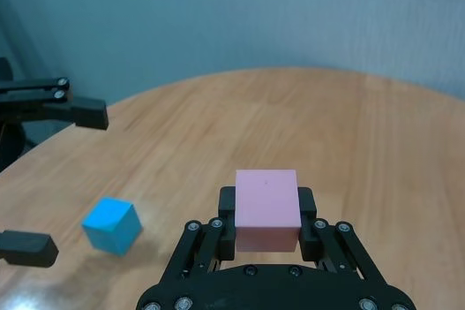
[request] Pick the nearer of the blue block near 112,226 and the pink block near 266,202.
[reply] Should be the pink block.
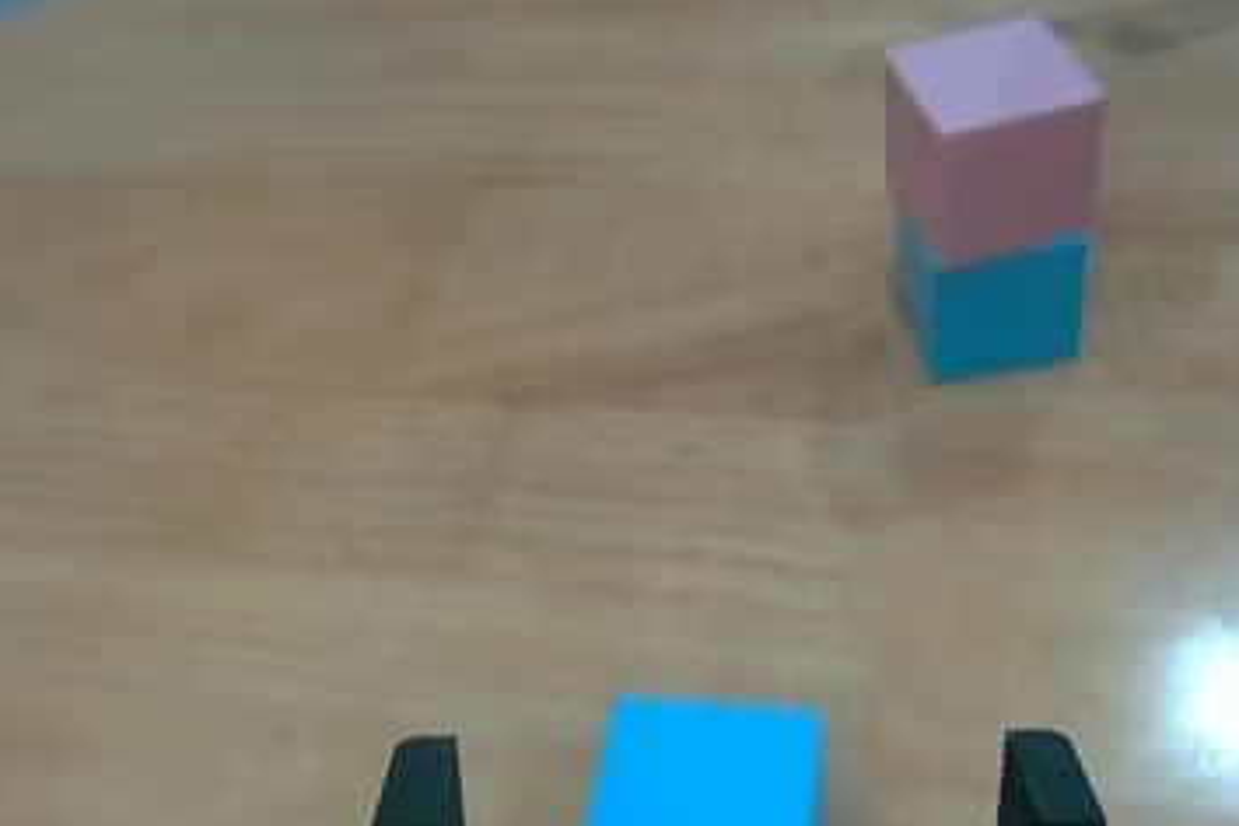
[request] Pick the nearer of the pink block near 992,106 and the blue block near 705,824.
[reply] Should be the blue block.
